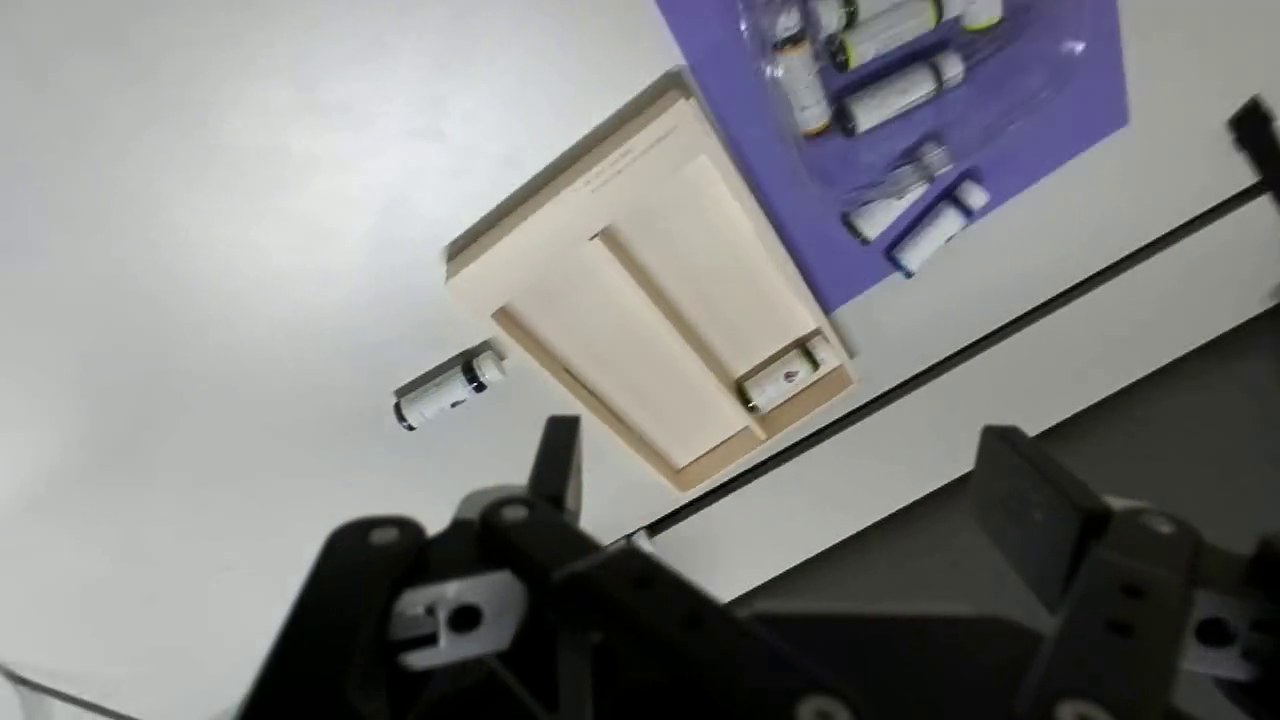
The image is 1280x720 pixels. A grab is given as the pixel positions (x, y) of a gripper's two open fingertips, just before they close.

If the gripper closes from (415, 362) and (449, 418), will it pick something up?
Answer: Yes

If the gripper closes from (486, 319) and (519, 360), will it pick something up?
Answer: No

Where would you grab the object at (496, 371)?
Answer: [[433, 353], [464, 409]]

